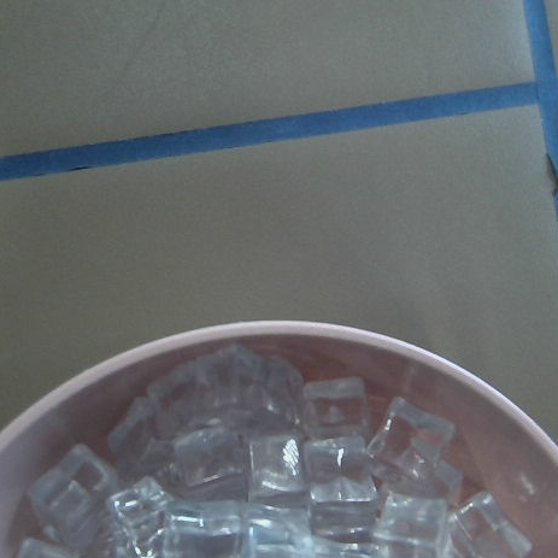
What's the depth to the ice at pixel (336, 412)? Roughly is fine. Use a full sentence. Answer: Seen from the camera, the ice at pixel (336, 412) lies at a depth of 19 cm.
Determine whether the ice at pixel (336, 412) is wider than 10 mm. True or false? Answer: true
